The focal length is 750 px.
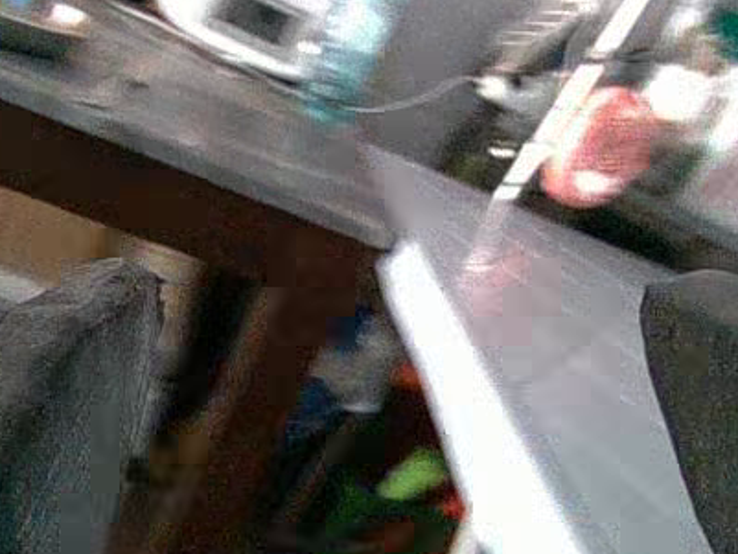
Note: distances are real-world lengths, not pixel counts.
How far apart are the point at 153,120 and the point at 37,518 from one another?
1.793ft

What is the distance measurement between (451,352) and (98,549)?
0.390m

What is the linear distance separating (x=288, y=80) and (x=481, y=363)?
597 millimetres

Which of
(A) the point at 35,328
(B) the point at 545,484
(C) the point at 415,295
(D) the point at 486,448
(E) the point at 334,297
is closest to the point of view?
(A) the point at 35,328

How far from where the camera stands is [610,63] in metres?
0.915

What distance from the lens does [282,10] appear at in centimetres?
92.9

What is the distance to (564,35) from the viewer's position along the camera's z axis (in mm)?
1053

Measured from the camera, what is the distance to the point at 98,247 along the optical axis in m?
1.092

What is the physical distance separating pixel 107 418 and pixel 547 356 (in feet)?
1.415

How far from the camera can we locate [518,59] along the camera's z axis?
1.066 m

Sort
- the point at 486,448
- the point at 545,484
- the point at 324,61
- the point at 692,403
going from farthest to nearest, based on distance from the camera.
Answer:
the point at 324,61
the point at 486,448
the point at 545,484
the point at 692,403

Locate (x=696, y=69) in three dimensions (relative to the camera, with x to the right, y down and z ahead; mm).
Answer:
(451, -289, 1040)

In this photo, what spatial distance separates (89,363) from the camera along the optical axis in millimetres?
74

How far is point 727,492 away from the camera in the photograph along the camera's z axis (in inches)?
3.44

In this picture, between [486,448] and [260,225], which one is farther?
[260,225]

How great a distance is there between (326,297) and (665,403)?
0.545 m

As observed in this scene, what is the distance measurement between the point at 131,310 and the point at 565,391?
389 millimetres

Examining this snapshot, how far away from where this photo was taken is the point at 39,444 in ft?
0.210

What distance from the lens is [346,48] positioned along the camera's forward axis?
0.848 m

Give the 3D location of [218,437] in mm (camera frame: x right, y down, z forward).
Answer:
(-144, 150, 700)

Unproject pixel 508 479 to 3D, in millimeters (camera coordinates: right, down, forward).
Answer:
(64, 94, 353)

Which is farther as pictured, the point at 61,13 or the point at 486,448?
the point at 61,13
